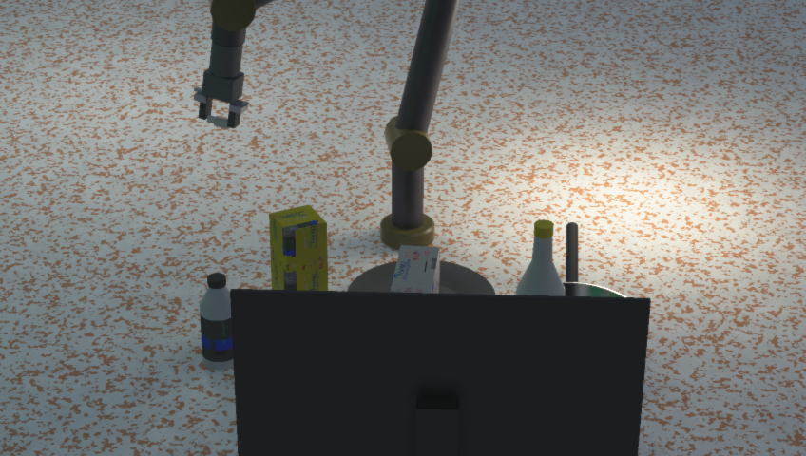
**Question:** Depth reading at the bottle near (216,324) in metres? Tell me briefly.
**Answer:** Looks like 2.77 m.

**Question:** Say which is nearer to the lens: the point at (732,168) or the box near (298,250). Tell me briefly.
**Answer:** the box near (298,250)

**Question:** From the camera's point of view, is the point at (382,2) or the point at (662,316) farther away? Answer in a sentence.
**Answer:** It's the point at (382,2).

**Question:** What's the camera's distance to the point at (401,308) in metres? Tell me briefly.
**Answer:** Depth: 2.18 m.

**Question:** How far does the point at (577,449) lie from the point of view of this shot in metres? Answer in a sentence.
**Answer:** It's roughly 2.28 m from the lens.

